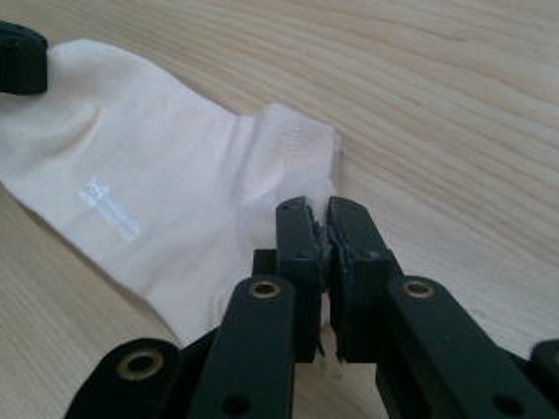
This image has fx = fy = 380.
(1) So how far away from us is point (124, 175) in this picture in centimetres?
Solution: 16.2 centimetres.
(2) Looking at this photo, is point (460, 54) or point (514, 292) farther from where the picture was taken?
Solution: Point (460, 54).
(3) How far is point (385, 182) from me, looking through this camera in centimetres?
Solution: 14.9 centimetres.
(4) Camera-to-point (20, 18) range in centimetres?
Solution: 26.5 centimetres.
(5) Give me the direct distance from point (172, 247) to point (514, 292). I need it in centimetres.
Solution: 11.6 centimetres.
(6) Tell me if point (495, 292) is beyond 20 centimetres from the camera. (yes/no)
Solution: No.
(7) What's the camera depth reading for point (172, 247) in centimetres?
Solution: 13.4 centimetres.
